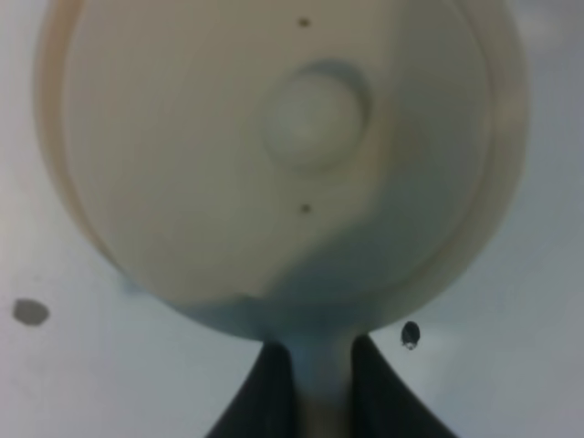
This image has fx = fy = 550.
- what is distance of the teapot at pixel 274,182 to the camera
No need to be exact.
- about 15 cm
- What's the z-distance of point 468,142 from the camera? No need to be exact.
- about 17 cm
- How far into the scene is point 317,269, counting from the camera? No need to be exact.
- about 16 cm
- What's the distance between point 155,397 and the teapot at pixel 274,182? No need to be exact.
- about 8 cm
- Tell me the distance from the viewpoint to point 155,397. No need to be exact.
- about 17 cm
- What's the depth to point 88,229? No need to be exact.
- about 15 cm
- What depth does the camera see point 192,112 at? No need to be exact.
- about 15 cm
